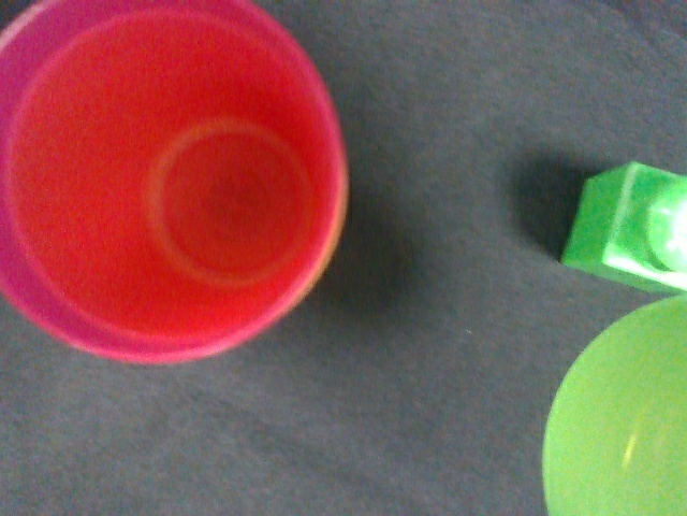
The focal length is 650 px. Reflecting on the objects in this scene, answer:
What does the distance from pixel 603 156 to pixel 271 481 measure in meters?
0.161

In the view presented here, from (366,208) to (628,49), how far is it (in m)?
0.105

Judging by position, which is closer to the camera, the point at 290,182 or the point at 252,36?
the point at 252,36

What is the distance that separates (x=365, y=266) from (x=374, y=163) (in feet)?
0.118

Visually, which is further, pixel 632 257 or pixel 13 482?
pixel 13 482

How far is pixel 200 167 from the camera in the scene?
0.212 meters

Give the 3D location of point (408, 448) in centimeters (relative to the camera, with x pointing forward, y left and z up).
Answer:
(22.9, -2.2, -6.6)

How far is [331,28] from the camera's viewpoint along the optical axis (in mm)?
229

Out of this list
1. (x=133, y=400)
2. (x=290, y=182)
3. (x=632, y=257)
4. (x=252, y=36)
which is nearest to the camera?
(x=252, y=36)

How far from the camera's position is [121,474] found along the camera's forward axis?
231 millimetres

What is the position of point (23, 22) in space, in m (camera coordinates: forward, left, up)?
(0.132, 0.064, 0.047)

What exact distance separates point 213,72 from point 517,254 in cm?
11.9

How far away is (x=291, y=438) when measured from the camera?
0.230 m

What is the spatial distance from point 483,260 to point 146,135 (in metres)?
0.118

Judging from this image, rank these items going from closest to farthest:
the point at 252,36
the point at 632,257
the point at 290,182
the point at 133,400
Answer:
the point at 252,36
the point at 632,257
the point at 290,182
the point at 133,400

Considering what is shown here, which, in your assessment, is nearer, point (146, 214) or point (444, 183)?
point (146, 214)

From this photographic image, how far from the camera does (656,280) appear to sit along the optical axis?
192 mm

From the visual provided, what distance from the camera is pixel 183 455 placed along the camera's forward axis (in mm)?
231

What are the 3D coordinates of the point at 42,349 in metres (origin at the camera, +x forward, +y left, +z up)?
(0.232, 0.106, -0.032)

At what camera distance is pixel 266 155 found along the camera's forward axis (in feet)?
0.692

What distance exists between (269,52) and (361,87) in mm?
84

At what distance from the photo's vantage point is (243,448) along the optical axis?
230mm

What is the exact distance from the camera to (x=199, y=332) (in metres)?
0.148
